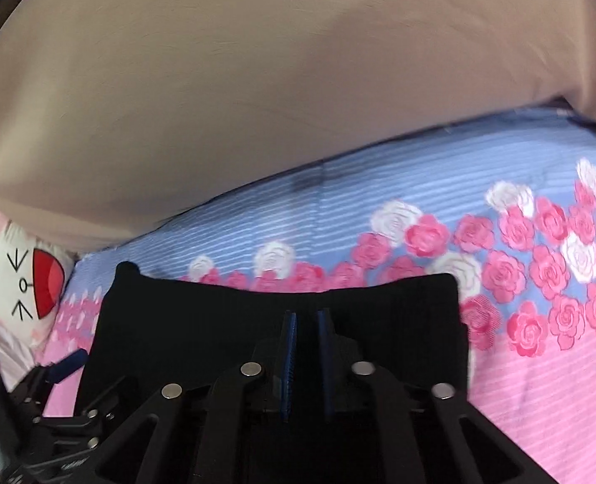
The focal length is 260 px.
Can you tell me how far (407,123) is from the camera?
0.540 ft

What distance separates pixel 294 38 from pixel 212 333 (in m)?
0.17

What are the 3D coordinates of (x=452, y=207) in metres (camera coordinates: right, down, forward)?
(0.119, -0.029, 0.174)

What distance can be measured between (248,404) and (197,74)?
0.15 metres

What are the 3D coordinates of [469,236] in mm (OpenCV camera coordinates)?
(123, -6, 156)

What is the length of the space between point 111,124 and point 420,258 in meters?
0.23

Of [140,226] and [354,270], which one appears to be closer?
[354,270]

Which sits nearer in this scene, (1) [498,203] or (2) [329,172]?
(1) [498,203]

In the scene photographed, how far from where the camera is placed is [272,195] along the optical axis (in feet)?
0.87

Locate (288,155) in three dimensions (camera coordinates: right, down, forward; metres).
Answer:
(-0.008, -0.068, 0.195)

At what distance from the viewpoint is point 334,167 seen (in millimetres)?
242

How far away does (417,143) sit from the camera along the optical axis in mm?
214

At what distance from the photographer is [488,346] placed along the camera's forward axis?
0.377 ft

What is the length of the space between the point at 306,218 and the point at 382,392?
0.18 metres

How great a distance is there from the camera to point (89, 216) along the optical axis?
0.26 m

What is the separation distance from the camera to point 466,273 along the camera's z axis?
146mm

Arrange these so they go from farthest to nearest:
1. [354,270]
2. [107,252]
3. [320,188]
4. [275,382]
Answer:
[107,252], [320,188], [354,270], [275,382]

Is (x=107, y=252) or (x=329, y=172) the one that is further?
(x=107, y=252)

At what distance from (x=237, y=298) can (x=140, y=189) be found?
14.5 centimetres

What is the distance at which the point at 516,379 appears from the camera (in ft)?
0.31

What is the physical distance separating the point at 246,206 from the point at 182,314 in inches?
5.71

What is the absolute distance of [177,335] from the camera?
158 millimetres

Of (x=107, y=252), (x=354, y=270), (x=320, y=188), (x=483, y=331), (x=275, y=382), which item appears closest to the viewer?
(x=275, y=382)
